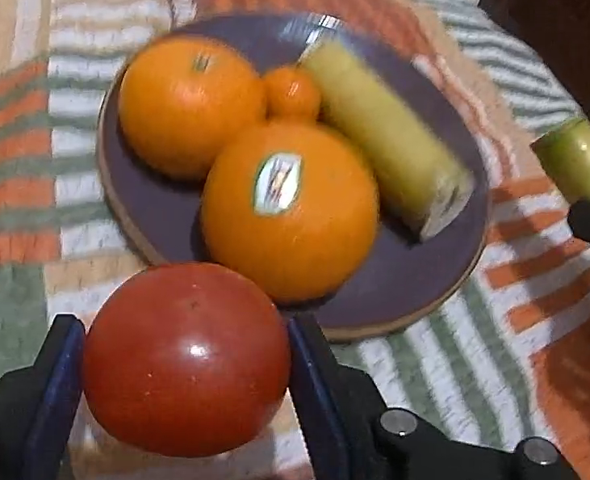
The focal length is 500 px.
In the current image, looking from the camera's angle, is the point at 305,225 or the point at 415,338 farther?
the point at 415,338

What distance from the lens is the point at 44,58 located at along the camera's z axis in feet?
0.710

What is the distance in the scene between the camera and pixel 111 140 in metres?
0.201

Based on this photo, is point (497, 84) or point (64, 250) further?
point (497, 84)

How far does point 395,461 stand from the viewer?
0.075 m

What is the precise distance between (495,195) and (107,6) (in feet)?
0.823

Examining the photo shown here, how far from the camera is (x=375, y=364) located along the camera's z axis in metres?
0.192

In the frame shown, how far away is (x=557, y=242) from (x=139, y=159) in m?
0.240

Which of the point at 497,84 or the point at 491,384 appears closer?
the point at 491,384

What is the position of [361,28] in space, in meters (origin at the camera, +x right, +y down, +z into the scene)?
(0.052, -0.144, 0.323)

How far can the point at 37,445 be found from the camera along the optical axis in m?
0.069

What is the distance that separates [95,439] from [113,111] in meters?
0.141

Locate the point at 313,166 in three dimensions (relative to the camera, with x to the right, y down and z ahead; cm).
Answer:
(0.7, -2.4, 16.6)

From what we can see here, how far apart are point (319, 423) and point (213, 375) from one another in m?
0.023

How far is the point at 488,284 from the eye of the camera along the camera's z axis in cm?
23.0

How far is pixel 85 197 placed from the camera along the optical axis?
0.636 feet

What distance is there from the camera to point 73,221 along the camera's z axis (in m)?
0.188

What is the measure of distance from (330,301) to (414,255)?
0.051 m

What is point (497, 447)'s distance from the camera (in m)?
0.185

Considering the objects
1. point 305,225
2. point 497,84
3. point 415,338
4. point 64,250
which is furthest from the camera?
point 497,84

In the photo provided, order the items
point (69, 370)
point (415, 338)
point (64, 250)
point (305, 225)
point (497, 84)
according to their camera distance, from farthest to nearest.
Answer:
point (497, 84) > point (415, 338) > point (64, 250) > point (305, 225) > point (69, 370)

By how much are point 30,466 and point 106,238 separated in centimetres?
13.4

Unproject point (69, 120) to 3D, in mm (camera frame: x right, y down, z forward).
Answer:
(-102, -55, 206)
